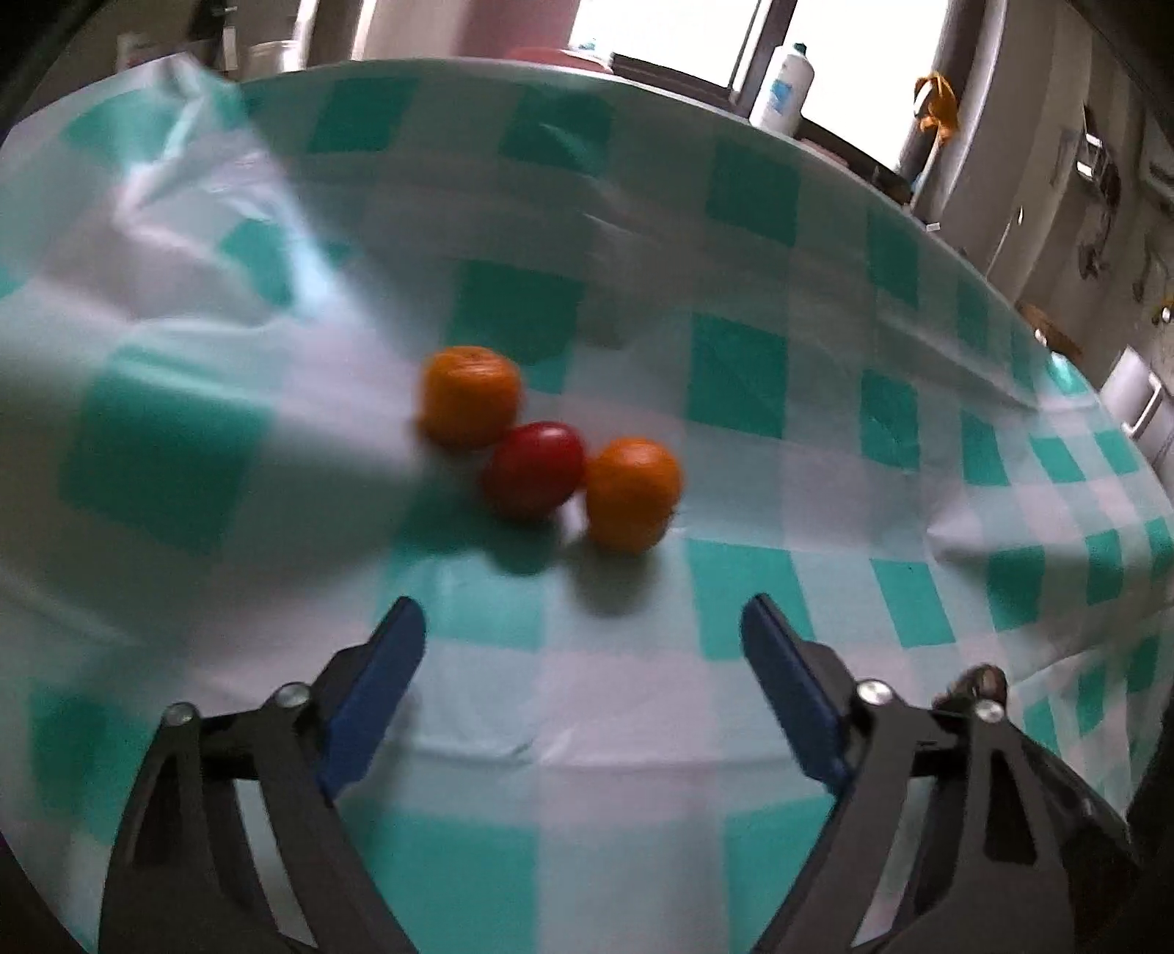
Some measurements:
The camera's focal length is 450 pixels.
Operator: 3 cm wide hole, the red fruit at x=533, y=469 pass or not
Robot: No.
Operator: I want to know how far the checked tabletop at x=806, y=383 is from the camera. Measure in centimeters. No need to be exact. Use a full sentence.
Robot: The range from the camera to the checked tabletop at x=806, y=383 is 22 cm.
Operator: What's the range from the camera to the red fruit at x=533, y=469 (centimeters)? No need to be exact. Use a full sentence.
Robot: Along the camera's viewing axis, the red fruit at x=533, y=469 is 16 cm out.
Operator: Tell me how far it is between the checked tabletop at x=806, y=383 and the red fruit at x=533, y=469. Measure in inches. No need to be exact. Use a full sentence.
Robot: As the crow flies, the checked tabletop at x=806, y=383 to the red fruit at x=533, y=469 is 6 in.
